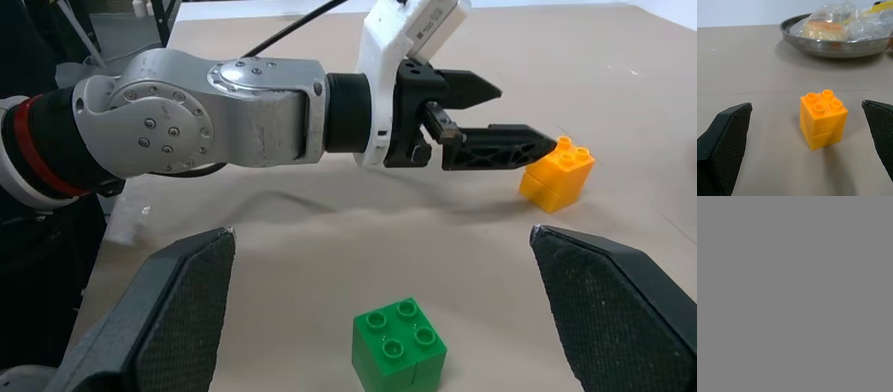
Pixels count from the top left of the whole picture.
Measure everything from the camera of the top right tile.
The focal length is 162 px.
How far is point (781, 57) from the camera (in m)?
0.306
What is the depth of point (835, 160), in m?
0.132
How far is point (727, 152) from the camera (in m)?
0.067
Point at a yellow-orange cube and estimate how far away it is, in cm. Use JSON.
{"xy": [822, 119], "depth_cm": 12.3}
